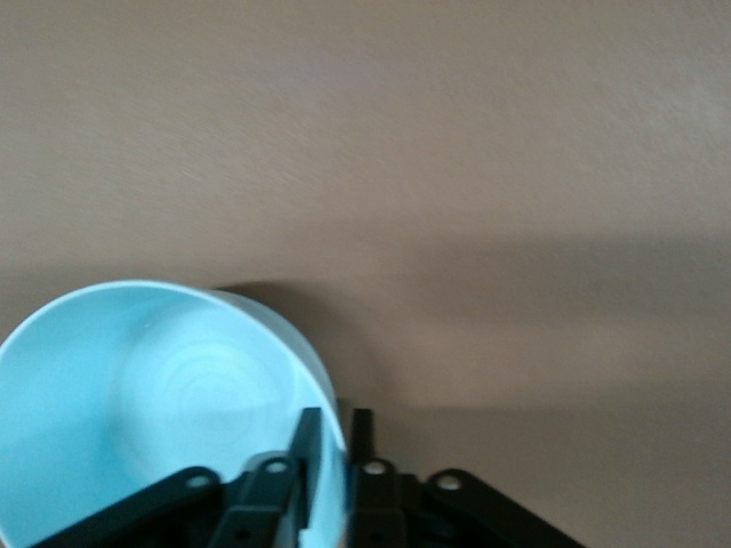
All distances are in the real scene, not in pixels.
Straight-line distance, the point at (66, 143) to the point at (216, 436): 12.3 cm.
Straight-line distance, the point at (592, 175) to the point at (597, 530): 13.2 cm.
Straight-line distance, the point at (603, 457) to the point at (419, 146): 13.1 cm.
